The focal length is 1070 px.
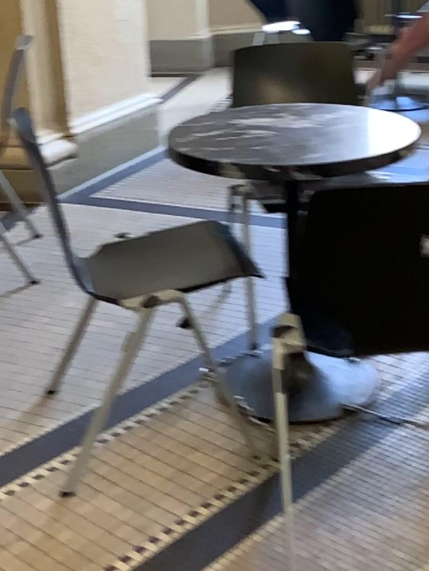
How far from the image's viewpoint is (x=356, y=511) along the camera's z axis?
2.40 meters

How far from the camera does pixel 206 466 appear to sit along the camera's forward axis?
261 centimetres

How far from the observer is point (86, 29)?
4839 millimetres

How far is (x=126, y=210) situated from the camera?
177 inches

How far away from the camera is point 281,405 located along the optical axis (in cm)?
239

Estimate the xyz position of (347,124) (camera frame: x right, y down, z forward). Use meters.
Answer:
(0.34, -0.41, 2.73)

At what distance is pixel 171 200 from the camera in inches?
182

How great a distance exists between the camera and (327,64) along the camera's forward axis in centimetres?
338

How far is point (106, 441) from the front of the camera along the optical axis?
269cm

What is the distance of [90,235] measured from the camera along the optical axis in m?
4.09
